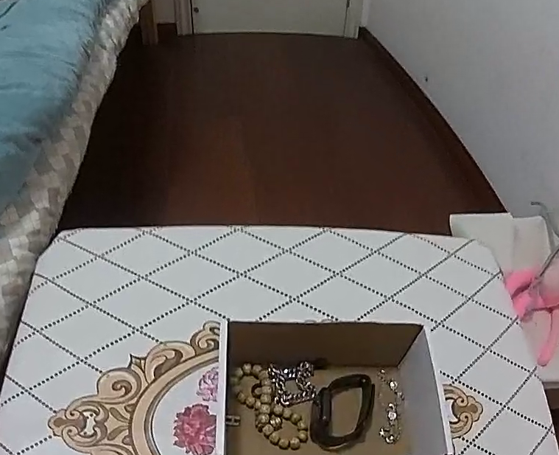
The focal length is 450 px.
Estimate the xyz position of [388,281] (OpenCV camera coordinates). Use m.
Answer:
(0.123, 0.056, 0.498)

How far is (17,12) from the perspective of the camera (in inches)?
30.98

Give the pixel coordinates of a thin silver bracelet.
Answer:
(392,410)

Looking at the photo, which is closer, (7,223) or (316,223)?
(7,223)

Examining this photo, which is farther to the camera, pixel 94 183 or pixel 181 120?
pixel 181 120

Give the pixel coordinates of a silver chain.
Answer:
[293,384]

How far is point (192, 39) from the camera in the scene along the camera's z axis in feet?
6.89

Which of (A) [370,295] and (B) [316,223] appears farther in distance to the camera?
(B) [316,223]

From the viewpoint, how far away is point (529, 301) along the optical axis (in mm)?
815

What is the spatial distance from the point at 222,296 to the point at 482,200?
1151 millimetres

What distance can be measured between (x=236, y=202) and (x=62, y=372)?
0.88 m

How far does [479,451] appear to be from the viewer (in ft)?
1.19

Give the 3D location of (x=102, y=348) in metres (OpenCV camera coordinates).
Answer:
(-0.170, 0.113, 0.399)

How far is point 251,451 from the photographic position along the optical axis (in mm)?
343

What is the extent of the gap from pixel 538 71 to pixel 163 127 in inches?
45.93

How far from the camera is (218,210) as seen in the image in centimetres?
120.3

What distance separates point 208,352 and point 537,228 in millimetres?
872

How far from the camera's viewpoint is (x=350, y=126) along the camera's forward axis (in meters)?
1.59

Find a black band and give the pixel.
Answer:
(342,417)

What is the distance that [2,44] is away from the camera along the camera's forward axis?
58.7 centimetres
